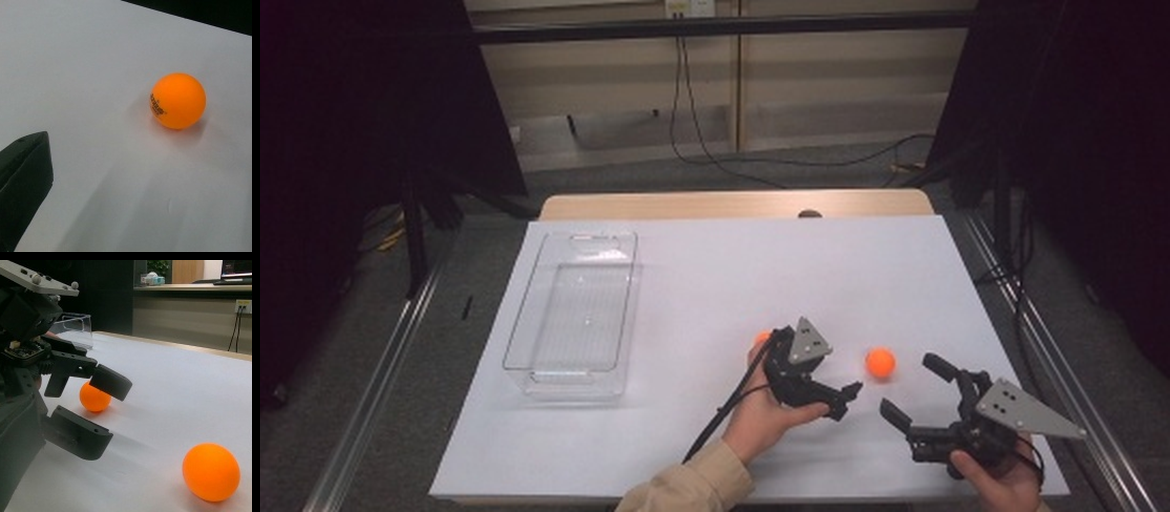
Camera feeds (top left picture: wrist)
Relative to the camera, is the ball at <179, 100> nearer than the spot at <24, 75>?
yes

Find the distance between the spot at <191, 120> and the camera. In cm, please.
15.6 cm

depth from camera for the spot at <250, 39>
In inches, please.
11.5 in

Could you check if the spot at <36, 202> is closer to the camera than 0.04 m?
no

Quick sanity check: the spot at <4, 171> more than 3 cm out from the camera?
yes

